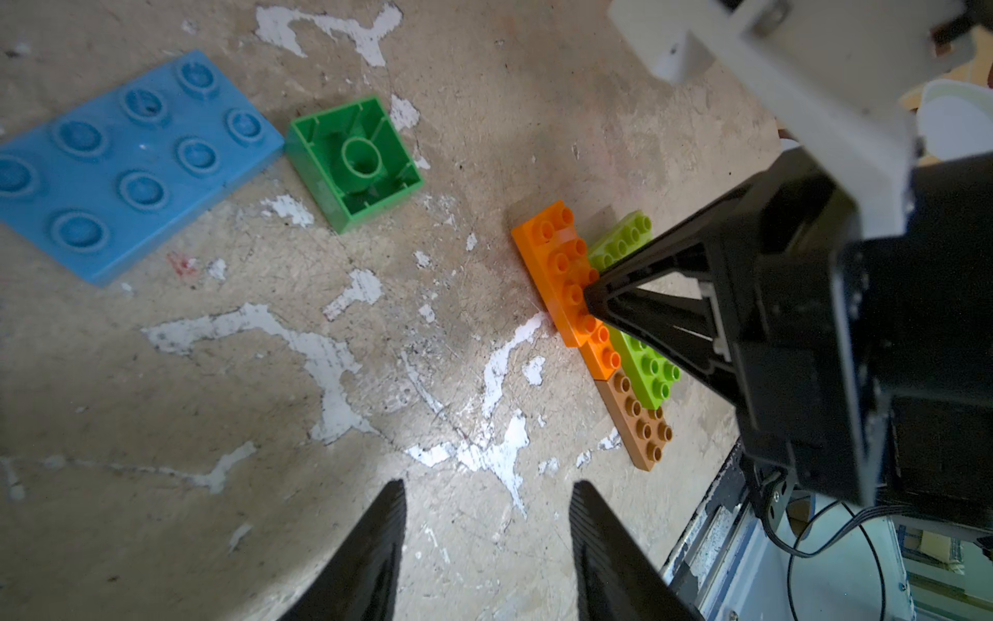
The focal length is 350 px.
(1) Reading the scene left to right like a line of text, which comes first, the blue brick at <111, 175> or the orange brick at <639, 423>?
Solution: The blue brick.
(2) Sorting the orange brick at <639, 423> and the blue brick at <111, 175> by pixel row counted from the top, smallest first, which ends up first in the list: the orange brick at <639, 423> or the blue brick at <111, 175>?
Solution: The blue brick.
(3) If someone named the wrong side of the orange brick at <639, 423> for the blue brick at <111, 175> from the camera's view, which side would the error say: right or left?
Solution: Right.
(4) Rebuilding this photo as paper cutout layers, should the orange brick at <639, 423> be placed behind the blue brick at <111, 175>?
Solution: Yes.
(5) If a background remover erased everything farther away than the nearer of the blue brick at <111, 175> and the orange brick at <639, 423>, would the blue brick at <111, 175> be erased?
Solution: No.
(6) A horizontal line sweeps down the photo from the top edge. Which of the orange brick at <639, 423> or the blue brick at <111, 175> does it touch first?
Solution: The blue brick.
